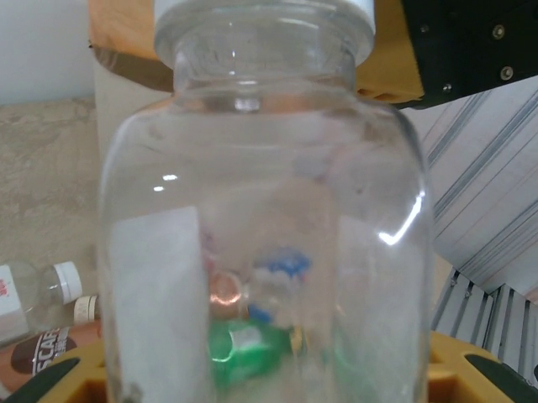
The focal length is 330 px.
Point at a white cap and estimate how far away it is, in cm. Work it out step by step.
Location: (65, 270)
Edges: (64, 262), (74, 300)
Apparent size = sqrt((74 - 64)^2 + (300 - 262)^2) = 39 px
True size ≈ 3.9 cm
Distance from the camera = focal length * true size / apparent size = 330 * 3.9 / 39 = 33.0 cm
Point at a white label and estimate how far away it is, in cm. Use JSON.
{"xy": [13, 325], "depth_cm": 28.5}
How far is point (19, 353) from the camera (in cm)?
24.6
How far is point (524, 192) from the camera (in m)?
0.564
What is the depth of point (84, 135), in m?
0.541
